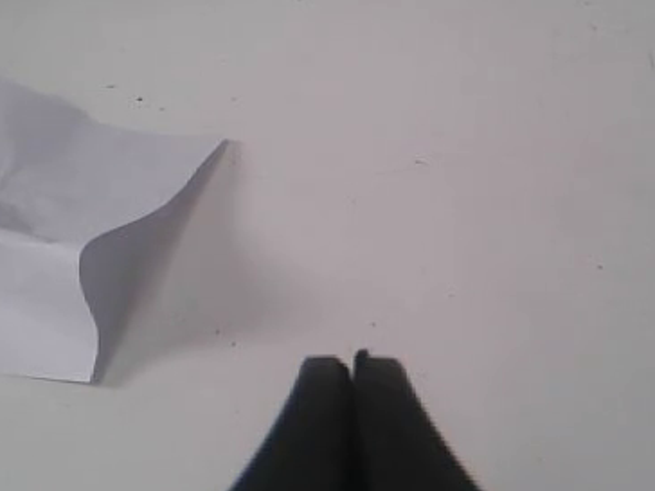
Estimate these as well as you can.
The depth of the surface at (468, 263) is 12.1 inches.
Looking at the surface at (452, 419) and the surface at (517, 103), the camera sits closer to the surface at (452, 419).
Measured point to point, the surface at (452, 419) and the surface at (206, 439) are 2.9 inches apart.
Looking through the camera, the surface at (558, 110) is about 14.3 inches away.
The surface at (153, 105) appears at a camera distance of 14.6 inches.
